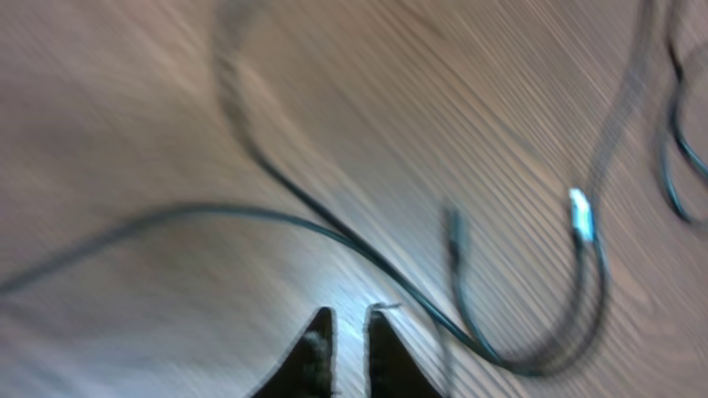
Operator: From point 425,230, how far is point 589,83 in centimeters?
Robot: 19cm.
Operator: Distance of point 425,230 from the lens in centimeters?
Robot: 23cm.
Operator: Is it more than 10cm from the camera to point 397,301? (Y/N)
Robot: Y.
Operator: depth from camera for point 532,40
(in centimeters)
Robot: 27cm.
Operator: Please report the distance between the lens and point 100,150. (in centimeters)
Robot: 19cm.
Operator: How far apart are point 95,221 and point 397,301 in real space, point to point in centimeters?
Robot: 17cm.
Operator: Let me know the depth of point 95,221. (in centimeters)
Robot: 18cm.
